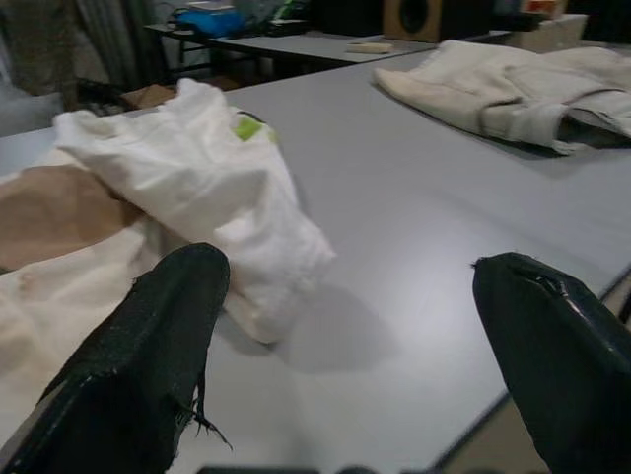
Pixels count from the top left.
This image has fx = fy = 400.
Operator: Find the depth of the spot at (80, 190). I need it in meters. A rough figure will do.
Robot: It's roughly 0.23 m from the lens.
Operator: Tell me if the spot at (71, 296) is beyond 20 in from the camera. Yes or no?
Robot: No
